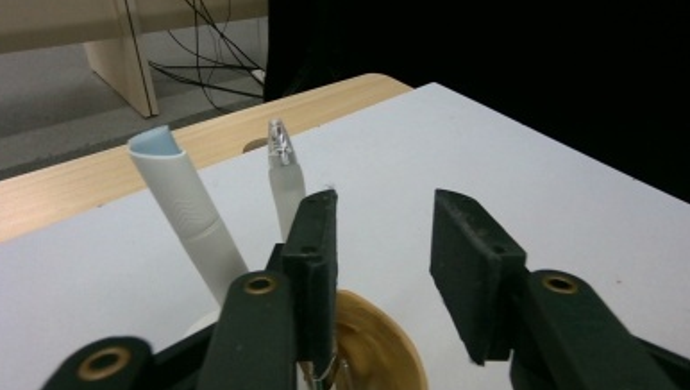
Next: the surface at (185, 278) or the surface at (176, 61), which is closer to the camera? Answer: the surface at (185, 278)
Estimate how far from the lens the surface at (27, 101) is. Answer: 66.1 in
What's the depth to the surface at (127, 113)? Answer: 66.2 in
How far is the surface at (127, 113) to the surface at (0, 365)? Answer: 68.2 in
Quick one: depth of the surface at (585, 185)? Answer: 14.2 in
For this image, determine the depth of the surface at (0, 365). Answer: 7.5 in
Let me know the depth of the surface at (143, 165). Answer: 3.1 in
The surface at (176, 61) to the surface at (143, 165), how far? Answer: 88.8 in
